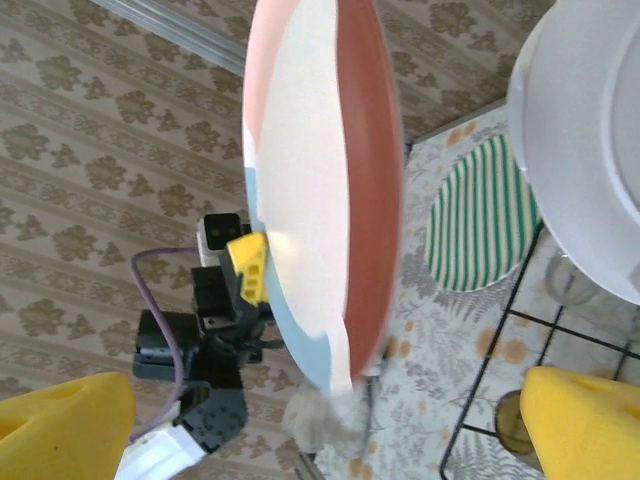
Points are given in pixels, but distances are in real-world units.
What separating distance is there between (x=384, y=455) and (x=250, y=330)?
0.363 m

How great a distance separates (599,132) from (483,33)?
1.397 feet

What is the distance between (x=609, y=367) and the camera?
35.7cm

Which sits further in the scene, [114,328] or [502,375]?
[114,328]

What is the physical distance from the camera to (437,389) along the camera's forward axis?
1.784 feet

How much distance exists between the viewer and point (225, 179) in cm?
81.0

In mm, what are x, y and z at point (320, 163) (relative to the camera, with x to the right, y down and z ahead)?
(-1, -41, 211)

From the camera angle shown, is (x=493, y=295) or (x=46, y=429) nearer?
(x=46, y=429)

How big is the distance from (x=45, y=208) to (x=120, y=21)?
15.13 inches

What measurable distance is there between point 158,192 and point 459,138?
1.920 feet

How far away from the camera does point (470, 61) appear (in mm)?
626

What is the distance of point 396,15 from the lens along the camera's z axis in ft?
1.928

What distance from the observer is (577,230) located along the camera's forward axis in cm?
23.2

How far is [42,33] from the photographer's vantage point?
70.0 centimetres

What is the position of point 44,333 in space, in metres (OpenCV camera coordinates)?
(-0.495, 0.167, 0.687)

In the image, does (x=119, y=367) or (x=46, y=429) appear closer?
(x=46, y=429)

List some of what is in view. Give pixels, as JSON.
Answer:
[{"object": "thin purple cable", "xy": [168, 335]}]

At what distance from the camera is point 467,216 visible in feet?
2.026
